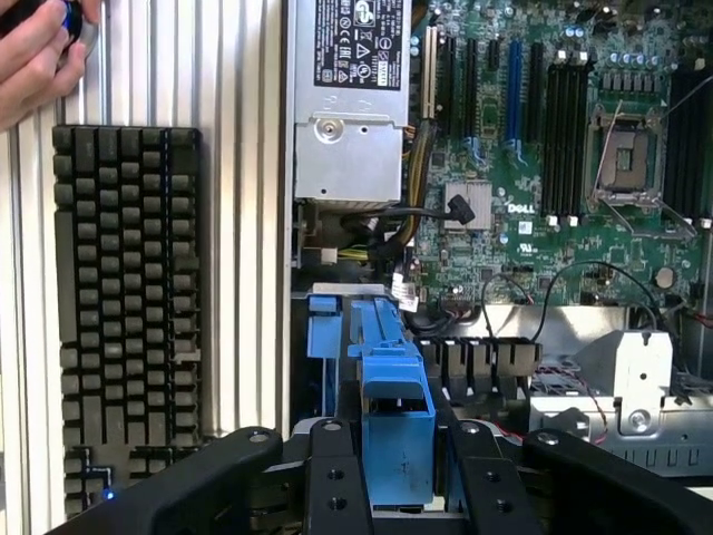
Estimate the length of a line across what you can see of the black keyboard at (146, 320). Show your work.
True size ≈ 11.9 cm
Edge pixels: (60, 321), (200, 320)
Apparent size = sqrt((200 - 60)^2 + (321 - 320)^2) = 140 px
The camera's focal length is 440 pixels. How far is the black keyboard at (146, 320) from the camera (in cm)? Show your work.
Distance = focal length * true size / apparent size = 440 * 11.9 / 140 = 37.4 cm
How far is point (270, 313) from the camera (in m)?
0.427
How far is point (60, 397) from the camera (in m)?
0.420
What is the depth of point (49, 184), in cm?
40.2
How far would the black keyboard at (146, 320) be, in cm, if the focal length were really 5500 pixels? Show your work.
Distance = focal length * true size / apparent size = 5500 * 11.9 / 140 = 467.5 cm
